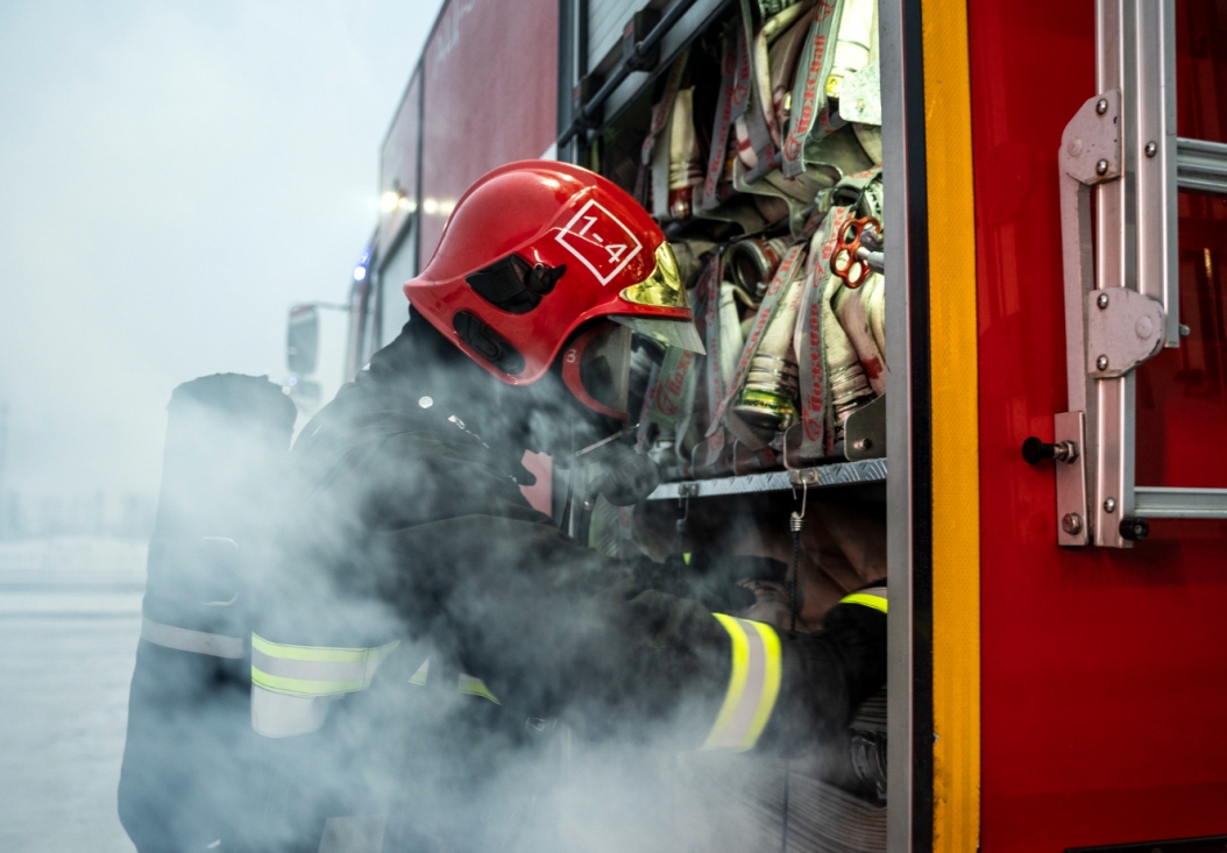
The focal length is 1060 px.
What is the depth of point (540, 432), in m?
1.357
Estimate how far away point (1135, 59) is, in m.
0.900
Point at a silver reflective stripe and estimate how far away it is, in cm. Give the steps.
Pixel: (747, 686)
Edge pixels: (736, 750), (757, 623)
Size in pixels = √((757 - 736)² + (750 - 623)²) = 129 px
Real size ≈ 12.4 cm
Distance = focal length · real size / size in pixels = 1060 · 12.4 / 129 = 101.9 cm
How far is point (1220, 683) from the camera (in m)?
0.952
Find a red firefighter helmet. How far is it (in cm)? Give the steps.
Pixel: (550, 272)
Edge pixels: (408, 283), (678, 275)
Size in pixels = √((678 - 408)² + (283 - 275)²) = 270 px
Real size ≈ 34.1 cm
Distance = focal length · real size / size in pixels = 1060 · 34.1 / 270 = 133.9 cm
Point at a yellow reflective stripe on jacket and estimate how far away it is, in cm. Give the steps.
Pixel: (314, 667)
Edge pixels: (252, 667), (378, 668)
Size in pixels = √((378 - 252)² + (668 - 667)²) = 126 px
Real size ≈ 13.2 cm
Distance = focal length · real size / size in pixels = 1060 · 13.2 / 126 = 111.0 cm
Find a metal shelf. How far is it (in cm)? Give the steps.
Pixel: (778, 481)
Edge pixels: (649, 496), (884, 469)
Size in pixels = √((884 - 649)² + (496 - 469)²) = 237 px
Real size ≈ 29.0 cm
Distance = focal length · real size / size in pixels = 1060 · 29.0 / 237 = 129.7 cm
